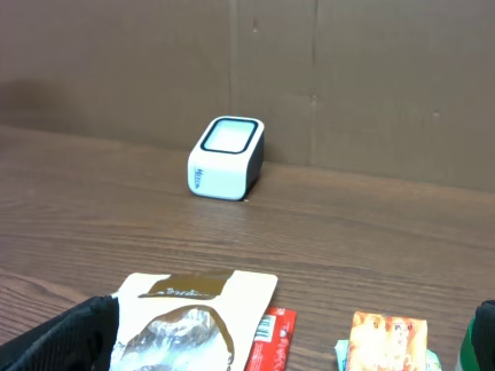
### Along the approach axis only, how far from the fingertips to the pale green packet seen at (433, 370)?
93 mm

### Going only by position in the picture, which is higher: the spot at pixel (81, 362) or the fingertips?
The fingertips

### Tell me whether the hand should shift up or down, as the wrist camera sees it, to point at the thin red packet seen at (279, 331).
Down

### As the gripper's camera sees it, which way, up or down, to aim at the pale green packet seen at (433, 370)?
Down

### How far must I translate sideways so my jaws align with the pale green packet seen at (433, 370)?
87 mm to the right

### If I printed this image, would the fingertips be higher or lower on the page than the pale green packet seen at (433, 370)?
Higher

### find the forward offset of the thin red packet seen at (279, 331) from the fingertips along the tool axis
158 mm

